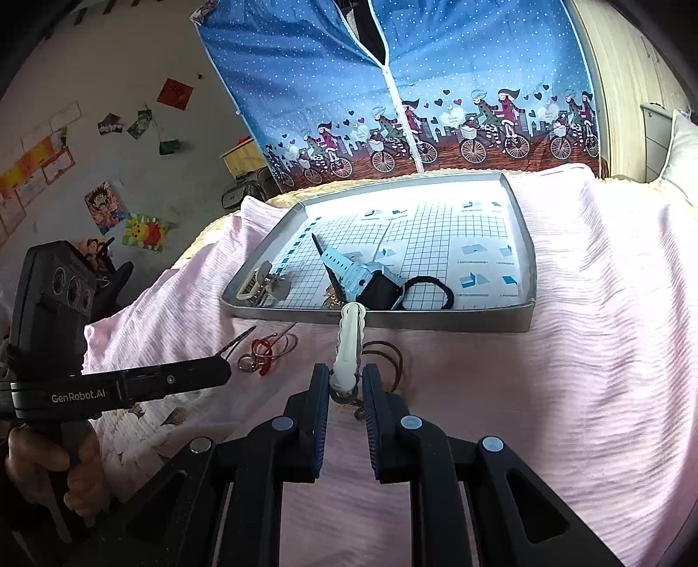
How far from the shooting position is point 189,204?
1907mm

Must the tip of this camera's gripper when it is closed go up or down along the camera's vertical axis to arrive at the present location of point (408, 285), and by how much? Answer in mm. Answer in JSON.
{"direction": "up", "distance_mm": 55}

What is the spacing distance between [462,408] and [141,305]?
0.533 m

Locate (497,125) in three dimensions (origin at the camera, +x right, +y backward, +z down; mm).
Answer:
(522, -656, -612)

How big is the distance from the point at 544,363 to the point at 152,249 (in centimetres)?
232.3

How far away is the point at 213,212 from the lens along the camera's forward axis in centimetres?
210.3

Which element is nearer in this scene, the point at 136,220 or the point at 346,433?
the point at 346,433

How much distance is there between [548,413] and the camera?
0.394 feet

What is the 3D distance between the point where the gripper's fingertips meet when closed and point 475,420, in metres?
0.089

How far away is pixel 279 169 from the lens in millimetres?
1229

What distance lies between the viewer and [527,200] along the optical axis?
28.1cm

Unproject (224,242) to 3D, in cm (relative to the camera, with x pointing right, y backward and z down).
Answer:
(-23.1, -47.1, -11.8)

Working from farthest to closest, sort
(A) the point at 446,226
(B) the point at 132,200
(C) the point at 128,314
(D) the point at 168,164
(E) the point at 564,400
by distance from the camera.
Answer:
(D) the point at 168,164
(B) the point at 132,200
(C) the point at 128,314
(A) the point at 446,226
(E) the point at 564,400

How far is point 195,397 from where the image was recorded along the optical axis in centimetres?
21.4

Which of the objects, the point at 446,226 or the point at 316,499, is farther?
the point at 446,226

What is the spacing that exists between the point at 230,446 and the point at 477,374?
160 millimetres

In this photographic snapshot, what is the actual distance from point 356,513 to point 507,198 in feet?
1.182

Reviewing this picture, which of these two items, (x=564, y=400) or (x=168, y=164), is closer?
(x=564, y=400)

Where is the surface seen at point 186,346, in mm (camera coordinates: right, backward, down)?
(-203, -299, 55)

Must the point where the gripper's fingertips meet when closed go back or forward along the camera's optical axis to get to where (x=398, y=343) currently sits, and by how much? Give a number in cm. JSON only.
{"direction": "forward", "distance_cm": 8.6}

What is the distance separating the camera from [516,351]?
0.164 meters

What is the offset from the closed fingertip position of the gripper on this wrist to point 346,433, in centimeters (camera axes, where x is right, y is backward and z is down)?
(0.0, -4.1, 5.3)

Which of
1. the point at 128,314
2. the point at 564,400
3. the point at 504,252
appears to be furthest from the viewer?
the point at 128,314

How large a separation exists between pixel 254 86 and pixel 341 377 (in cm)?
135.5

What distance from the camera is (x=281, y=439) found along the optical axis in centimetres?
7.1

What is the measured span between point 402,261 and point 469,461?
24.6 cm

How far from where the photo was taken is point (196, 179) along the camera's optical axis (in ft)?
6.300
